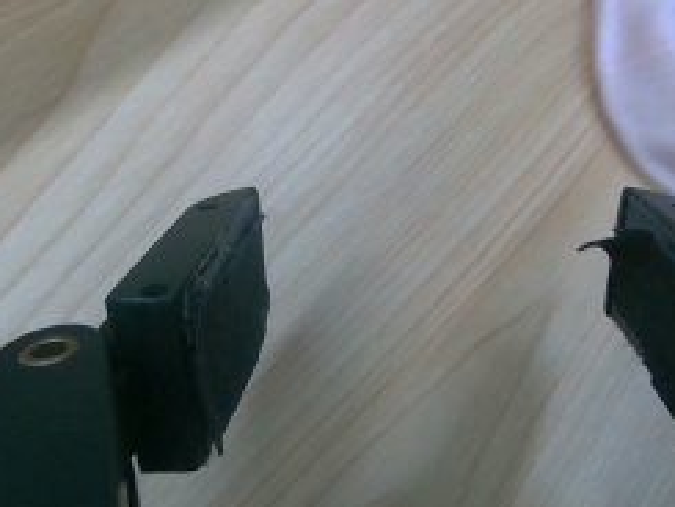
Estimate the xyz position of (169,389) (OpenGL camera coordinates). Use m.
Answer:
(-0.019, -0.016, -0.072)

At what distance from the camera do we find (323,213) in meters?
0.128

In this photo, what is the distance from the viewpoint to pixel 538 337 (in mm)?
117

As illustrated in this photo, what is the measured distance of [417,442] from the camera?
0.358 feet

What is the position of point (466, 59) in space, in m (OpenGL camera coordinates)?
(0.033, 0.049, -0.147)

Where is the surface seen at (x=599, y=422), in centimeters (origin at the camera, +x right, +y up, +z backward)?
(5.0, -3.2, -11.0)

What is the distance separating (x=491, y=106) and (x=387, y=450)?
8.3 centimetres

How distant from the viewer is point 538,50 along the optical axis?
149mm

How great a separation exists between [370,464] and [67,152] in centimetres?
9.1

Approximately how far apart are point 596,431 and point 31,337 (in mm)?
95

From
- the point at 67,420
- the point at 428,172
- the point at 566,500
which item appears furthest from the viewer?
the point at 428,172

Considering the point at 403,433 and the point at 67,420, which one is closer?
the point at 67,420

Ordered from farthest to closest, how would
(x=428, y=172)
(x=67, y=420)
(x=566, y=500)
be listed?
(x=428, y=172), (x=566, y=500), (x=67, y=420)

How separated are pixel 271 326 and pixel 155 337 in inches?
1.92

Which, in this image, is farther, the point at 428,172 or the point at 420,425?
the point at 428,172

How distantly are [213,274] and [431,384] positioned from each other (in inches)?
2.13

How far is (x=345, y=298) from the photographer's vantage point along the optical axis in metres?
0.120

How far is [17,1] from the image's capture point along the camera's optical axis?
151 mm

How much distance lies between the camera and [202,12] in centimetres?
15.1

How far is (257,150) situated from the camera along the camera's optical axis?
0.441ft

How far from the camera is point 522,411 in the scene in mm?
111

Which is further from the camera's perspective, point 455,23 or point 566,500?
point 455,23
